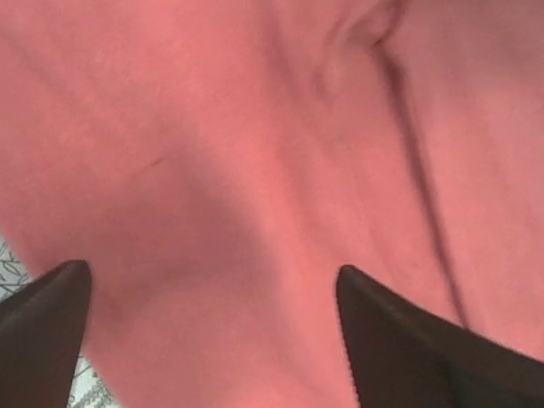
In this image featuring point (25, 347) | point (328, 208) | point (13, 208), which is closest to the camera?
point (25, 347)

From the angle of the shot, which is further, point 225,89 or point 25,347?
point 225,89

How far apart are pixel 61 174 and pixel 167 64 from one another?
4.7 centimetres

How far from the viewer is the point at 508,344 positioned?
0.266 metres

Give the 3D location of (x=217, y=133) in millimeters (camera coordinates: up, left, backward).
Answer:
(23, 18, -179)

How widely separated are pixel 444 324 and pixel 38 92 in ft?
0.404

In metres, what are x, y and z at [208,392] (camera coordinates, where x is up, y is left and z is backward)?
(-0.069, 0.023, -0.198)

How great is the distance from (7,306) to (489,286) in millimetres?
210

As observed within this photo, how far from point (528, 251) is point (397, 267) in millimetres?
73

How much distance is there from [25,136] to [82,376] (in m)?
0.081

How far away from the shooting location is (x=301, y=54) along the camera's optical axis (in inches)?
7.37

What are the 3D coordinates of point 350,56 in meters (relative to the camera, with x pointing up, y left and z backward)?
(0.052, -0.027, -0.196)

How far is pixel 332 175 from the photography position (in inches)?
7.97

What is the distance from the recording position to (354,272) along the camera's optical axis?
5.48 inches

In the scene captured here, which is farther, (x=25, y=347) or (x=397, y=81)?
(x=397, y=81)

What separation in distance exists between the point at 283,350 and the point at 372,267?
48mm

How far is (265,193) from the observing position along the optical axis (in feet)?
0.630

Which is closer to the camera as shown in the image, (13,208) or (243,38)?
(13,208)

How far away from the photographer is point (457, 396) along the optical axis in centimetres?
7.9

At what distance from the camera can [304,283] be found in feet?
0.680

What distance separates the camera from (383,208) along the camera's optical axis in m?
0.216

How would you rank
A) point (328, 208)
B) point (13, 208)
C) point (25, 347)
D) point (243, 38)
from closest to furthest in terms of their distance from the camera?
point (25, 347) < point (13, 208) < point (243, 38) < point (328, 208)

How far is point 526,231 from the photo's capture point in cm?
25.4
